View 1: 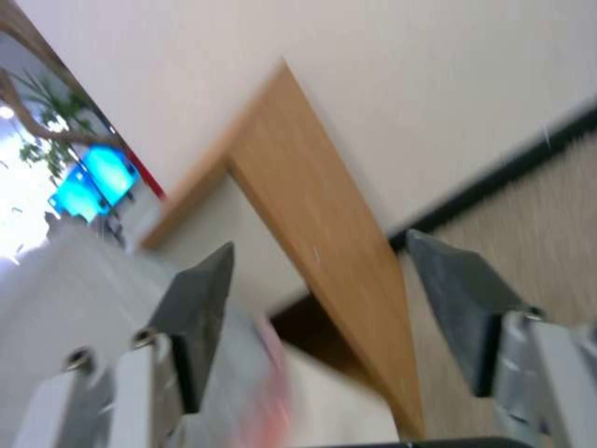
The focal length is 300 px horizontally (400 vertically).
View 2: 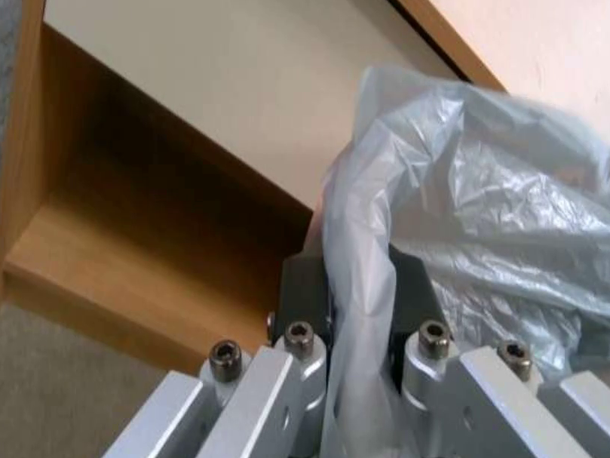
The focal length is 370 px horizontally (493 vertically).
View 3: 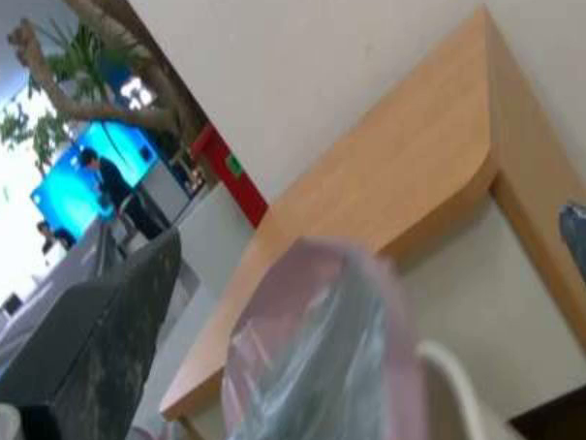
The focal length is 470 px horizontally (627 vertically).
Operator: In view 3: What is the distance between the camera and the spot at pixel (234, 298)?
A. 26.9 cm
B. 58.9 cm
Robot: B
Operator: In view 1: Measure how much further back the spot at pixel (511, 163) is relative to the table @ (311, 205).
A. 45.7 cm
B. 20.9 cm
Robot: B
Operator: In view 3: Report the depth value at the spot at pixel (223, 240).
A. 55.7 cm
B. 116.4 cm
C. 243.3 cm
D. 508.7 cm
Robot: B
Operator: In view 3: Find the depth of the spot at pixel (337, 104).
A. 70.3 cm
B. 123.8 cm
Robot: A
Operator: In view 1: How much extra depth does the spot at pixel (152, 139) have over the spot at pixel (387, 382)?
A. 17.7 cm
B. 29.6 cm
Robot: B
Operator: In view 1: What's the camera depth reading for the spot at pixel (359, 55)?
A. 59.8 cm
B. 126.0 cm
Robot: A
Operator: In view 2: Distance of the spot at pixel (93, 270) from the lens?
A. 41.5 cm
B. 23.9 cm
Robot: A
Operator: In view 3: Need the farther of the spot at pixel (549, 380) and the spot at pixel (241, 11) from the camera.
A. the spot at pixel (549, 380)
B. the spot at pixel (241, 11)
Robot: B
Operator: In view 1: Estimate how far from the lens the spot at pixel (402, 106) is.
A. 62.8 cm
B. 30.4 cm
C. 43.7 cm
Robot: A
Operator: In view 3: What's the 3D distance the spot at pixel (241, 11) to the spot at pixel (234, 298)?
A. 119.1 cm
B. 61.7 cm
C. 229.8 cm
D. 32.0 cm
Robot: D
